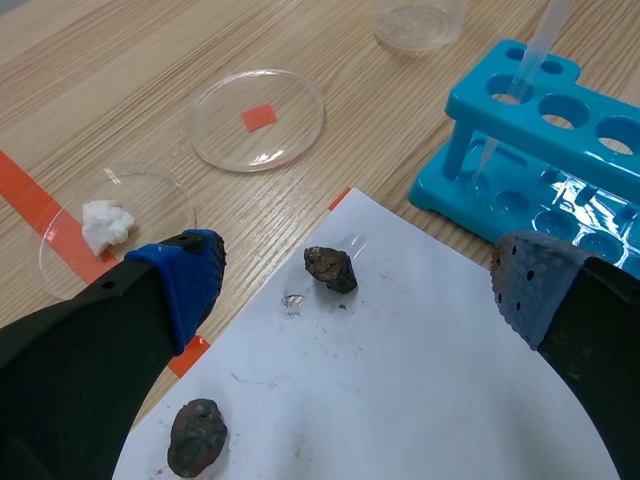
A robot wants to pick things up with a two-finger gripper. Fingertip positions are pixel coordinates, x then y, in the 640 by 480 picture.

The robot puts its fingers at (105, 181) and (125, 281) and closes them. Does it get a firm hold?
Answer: Yes

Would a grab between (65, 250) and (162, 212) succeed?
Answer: Yes

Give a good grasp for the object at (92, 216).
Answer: [[71, 260], [146, 201]]

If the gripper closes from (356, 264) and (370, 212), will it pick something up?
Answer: No

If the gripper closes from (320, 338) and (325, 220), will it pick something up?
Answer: Yes

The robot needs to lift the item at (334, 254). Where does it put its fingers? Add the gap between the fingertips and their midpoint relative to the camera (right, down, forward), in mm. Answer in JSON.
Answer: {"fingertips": [[324, 313], [334, 241]], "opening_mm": 40, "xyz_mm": [3, 14, 197]}

